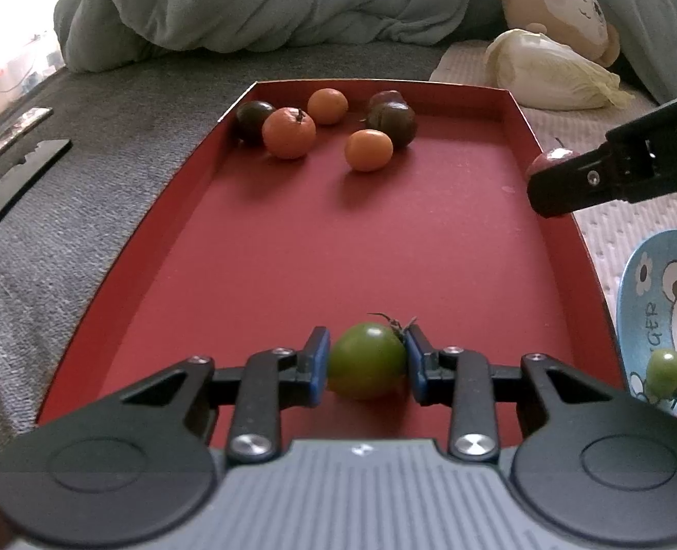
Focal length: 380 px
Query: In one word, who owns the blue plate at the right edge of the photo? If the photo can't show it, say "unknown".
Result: Unknown
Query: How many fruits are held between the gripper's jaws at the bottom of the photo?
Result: Just one
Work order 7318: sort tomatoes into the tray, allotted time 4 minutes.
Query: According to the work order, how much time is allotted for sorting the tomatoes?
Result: The allotted time is 4 minutes.
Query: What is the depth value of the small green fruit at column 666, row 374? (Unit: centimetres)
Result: 13.6 cm.
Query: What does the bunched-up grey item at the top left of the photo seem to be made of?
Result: Soft fabric
